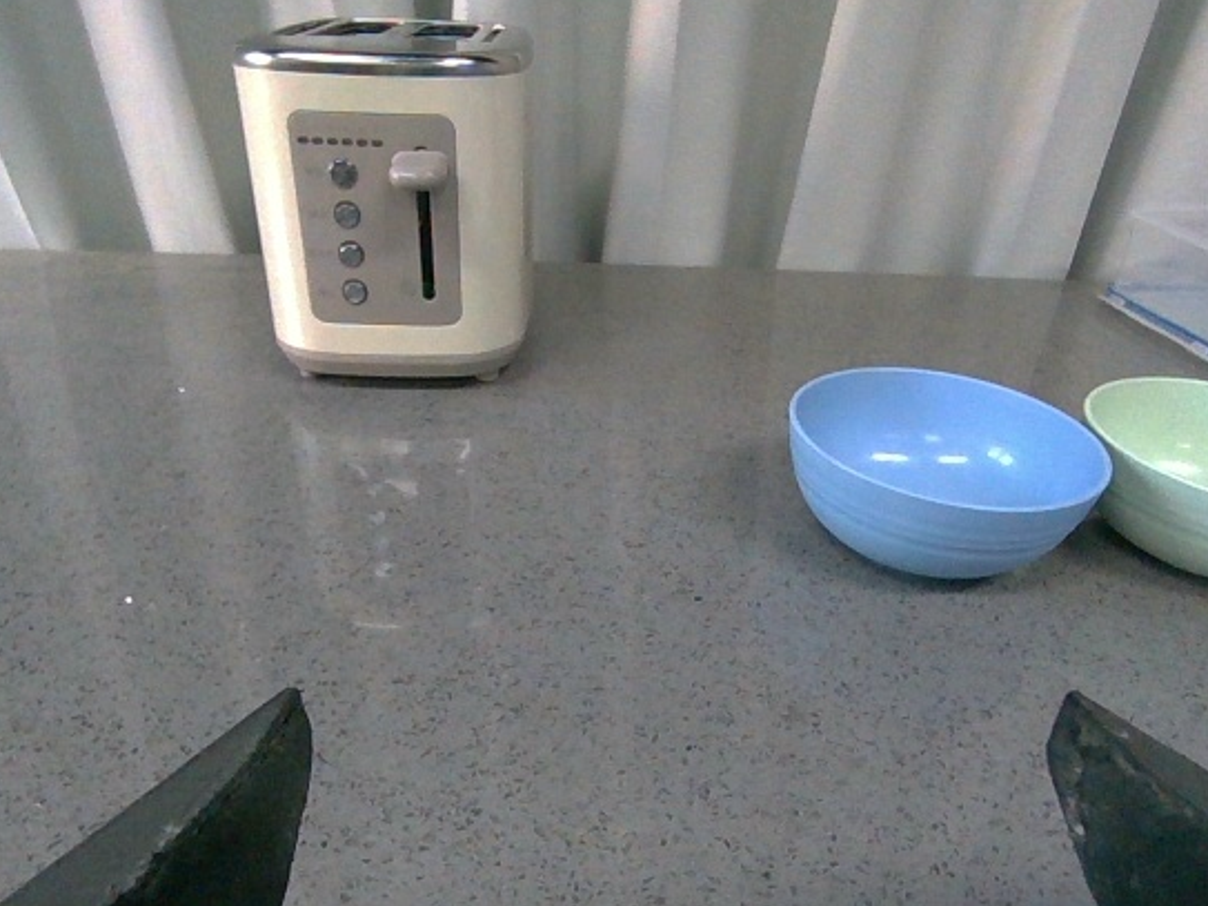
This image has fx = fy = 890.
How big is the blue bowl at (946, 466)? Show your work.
Actual size ≈ 12.0 cm
Opposite edges: (790, 450), (1097, 501)
Apparent size = √((1097 − 790)² + (501 − 450)²) = 311 px
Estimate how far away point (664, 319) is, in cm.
67.6
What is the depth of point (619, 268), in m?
0.787
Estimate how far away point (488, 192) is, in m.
0.472
